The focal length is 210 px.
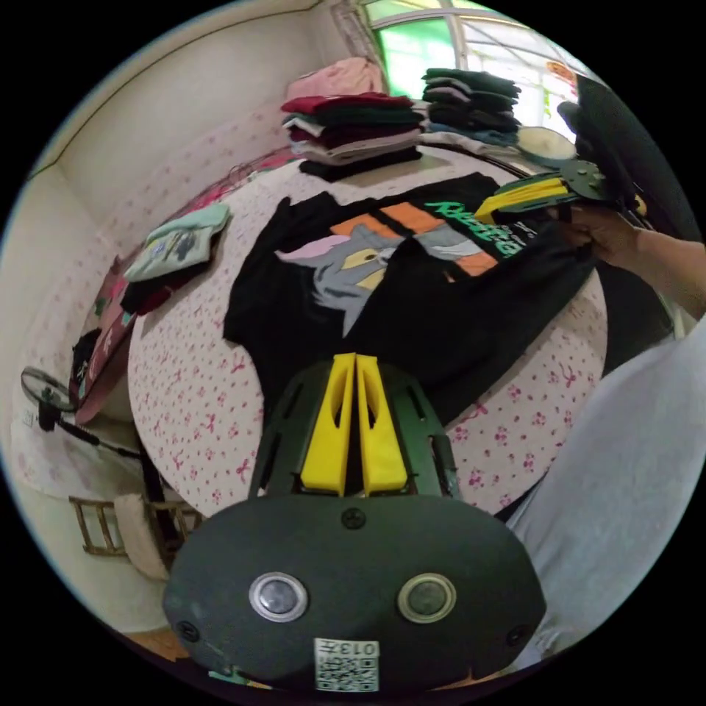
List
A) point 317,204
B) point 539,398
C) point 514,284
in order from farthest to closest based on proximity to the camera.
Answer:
1. point 317,204
2. point 514,284
3. point 539,398

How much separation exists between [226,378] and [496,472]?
36.5 cm

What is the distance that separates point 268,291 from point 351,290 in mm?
140

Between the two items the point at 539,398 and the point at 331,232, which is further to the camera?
the point at 331,232

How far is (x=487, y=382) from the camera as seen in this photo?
0.200 m

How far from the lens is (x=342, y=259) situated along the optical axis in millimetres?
320

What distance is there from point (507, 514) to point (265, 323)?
1.285 ft

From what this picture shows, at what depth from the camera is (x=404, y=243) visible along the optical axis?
0.997 feet

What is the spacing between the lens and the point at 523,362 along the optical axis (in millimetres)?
206

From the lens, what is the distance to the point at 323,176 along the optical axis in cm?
49.4

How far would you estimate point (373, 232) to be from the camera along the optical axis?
13.33 inches

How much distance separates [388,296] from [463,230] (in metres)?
0.221

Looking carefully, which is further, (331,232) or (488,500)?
(331,232)

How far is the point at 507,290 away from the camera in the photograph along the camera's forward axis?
24.4 centimetres

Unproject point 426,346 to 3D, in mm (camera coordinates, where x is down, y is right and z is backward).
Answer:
(-14, 82, -232)

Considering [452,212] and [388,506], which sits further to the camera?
[452,212]

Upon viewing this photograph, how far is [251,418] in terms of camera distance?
0.238 m

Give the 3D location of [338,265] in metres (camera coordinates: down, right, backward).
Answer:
(-0.149, -0.029, -0.315)

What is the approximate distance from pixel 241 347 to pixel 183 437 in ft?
0.582

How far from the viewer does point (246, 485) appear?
0.667 ft

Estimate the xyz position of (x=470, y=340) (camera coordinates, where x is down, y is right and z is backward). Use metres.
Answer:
(-0.022, 0.137, -0.227)

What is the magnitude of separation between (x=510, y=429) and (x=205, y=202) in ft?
6.972

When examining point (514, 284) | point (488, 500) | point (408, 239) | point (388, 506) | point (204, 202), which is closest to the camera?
point (388, 506)
